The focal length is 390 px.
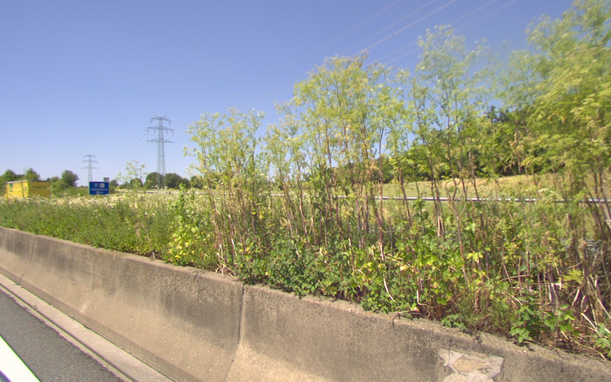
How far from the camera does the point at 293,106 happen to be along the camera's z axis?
11.0 ft

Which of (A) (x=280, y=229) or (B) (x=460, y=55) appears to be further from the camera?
(A) (x=280, y=229)

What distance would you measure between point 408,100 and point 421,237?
1640 millimetres

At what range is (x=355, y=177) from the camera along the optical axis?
300cm

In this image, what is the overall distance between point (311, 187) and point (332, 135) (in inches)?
20.4

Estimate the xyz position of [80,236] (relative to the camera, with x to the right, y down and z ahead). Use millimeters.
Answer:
(-3403, 661, 5879)

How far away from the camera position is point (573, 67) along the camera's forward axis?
82.4 inches

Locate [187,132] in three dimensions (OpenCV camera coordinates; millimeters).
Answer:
(-1108, -534, 3627)

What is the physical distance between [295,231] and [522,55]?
94.0 inches

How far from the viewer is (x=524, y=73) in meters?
2.41

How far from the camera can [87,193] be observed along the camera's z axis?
6989 centimetres

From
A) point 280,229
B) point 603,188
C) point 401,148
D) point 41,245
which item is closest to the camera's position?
point 603,188

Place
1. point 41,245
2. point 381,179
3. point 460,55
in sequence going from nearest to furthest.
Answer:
point 460,55, point 381,179, point 41,245

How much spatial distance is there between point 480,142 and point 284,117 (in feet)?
4.40

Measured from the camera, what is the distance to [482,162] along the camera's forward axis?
218cm

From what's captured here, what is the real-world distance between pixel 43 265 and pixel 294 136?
567 cm

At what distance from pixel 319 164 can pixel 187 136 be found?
4.50ft

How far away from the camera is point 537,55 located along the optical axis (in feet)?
7.75

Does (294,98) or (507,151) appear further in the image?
(294,98)

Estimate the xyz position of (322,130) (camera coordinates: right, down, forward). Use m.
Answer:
(0.13, -0.42, 2.77)

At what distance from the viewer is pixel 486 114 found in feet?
7.03

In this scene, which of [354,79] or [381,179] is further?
[354,79]

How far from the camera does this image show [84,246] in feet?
17.5
